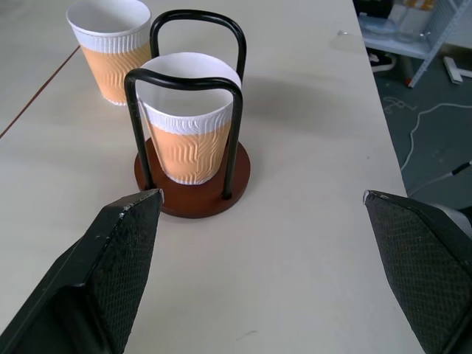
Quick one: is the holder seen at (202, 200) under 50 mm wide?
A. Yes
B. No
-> B
